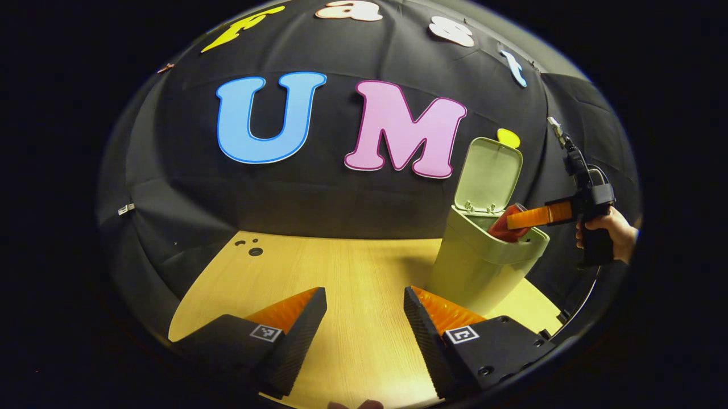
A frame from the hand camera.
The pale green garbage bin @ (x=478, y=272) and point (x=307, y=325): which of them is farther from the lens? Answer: the pale green garbage bin @ (x=478, y=272)
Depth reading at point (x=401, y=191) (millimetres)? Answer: 567 mm
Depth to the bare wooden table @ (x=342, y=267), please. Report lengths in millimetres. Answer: 511 mm
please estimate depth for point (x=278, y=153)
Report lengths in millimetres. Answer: 434 mm
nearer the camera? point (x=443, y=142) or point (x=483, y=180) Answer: point (x=483, y=180)
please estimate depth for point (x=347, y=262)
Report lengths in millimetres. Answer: 539 mm
